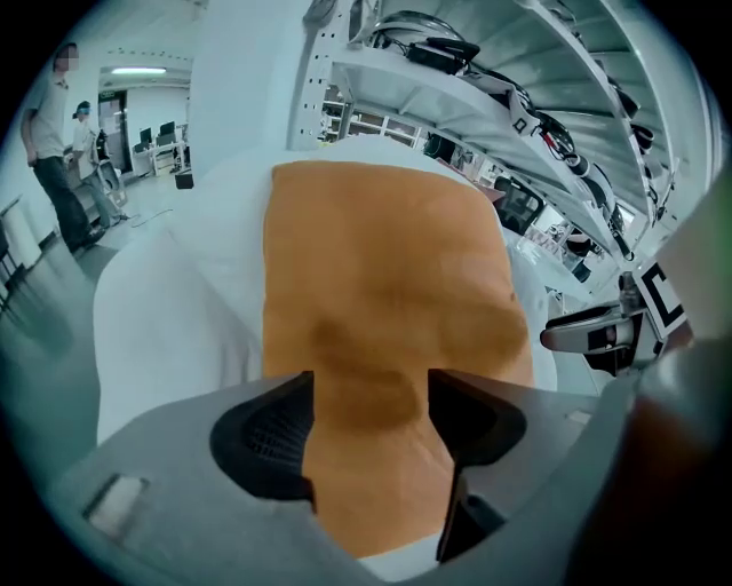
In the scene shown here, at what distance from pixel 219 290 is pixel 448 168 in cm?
48.4

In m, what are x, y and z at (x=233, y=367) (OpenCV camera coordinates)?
(-0.179, 0.105, 0.186)

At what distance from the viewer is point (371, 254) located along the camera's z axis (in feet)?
0.528

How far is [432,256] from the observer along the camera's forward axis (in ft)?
0.558

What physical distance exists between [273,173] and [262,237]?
100 millimetres

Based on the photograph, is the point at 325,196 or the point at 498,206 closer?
the point at 325,196

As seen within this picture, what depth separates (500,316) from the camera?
6.49 inches

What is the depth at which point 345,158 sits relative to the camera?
24.9 cm

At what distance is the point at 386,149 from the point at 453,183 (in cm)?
14.7

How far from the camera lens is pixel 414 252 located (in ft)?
0.550

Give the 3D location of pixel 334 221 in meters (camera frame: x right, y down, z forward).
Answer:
(-0.033, -0.068, 0.165)

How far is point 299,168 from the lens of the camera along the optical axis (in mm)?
197

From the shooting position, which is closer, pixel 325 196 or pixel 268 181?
pixel 325 196

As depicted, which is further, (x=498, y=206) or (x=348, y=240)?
(x=498, y=206)

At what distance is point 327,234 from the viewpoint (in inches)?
6.37

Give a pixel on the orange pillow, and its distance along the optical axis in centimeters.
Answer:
[389,275], 16.1 centimeters

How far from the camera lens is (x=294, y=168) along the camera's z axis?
0.198 m

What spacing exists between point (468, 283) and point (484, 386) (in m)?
0.135
